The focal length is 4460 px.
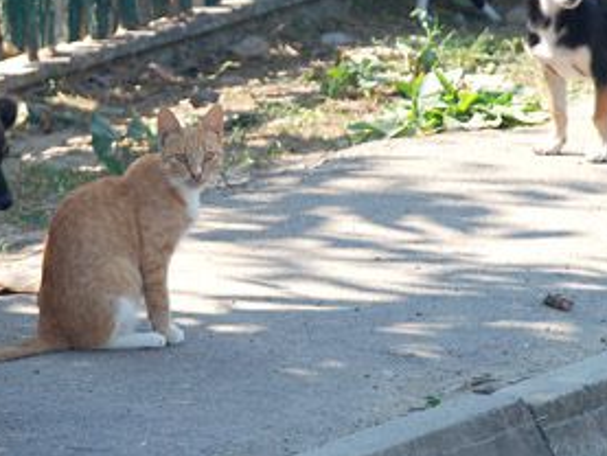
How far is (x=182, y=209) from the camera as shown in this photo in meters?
13.7

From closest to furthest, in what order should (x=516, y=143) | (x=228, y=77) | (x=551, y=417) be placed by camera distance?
(x=551, y=417)
(x=516, y=143)
(x=228, y=77)

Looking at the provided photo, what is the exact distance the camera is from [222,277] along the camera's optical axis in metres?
15.4

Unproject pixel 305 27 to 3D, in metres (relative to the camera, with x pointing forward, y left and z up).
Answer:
(25.66, -0.01, 1.15)

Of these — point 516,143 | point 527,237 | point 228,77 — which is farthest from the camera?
point 228,77

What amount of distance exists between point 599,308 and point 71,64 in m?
8.59

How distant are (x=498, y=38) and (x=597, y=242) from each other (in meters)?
8.85

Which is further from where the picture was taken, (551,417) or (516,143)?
(516,143)

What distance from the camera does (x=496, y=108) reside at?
66.4 feet

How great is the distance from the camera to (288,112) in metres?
21.6

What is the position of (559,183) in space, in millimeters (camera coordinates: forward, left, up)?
(17739, -1017, 178)

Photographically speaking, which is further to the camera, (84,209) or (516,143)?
(516,143)

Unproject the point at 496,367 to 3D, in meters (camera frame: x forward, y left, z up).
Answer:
(13.12, -0.57, -0.41)

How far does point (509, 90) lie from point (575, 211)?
3.64 meters

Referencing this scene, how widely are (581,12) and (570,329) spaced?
4.44 metres

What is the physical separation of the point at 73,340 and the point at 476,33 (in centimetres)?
1227

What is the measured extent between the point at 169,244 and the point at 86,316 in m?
0.39

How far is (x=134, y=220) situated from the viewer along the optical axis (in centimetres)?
1365

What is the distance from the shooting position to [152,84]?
2321 centimetres

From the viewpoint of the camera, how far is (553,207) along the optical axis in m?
17.0

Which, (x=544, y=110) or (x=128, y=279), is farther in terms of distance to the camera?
(x=544, y=110)

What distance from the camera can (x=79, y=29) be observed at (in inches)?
915

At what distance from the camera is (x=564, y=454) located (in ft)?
40.0
